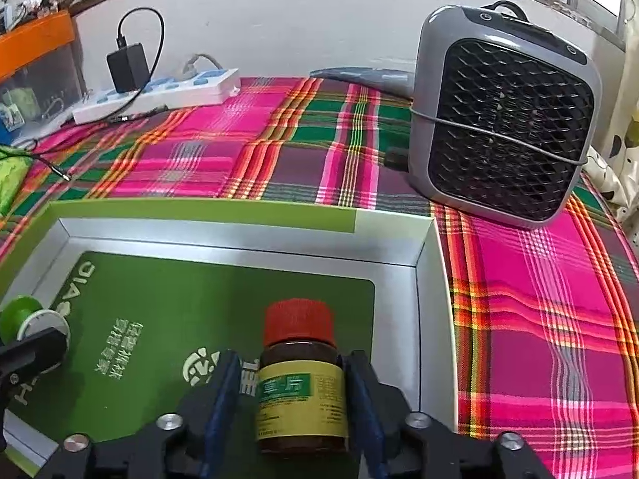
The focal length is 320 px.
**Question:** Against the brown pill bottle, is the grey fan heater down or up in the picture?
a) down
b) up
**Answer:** b) up

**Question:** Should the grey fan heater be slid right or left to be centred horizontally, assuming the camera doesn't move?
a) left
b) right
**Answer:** a) left

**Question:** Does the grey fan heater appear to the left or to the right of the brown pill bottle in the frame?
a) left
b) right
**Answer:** b) right

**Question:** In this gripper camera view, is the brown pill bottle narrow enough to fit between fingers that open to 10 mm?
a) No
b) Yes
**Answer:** a) No

